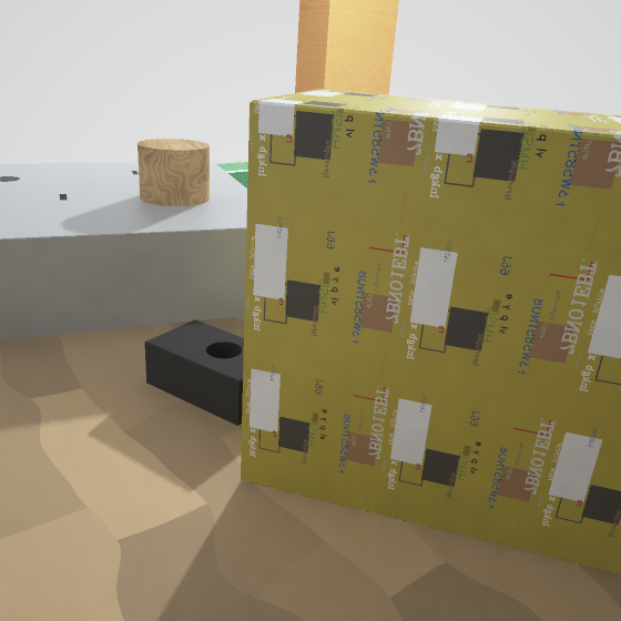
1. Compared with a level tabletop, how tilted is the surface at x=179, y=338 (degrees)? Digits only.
0
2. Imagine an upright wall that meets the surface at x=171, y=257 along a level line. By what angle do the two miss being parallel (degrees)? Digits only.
0
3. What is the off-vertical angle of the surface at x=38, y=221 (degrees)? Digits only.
90
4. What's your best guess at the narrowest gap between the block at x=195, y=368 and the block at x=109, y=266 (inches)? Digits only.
2.0
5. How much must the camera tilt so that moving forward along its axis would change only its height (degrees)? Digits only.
67
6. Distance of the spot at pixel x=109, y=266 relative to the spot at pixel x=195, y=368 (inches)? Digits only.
4.2
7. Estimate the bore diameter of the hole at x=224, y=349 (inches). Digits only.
0.7
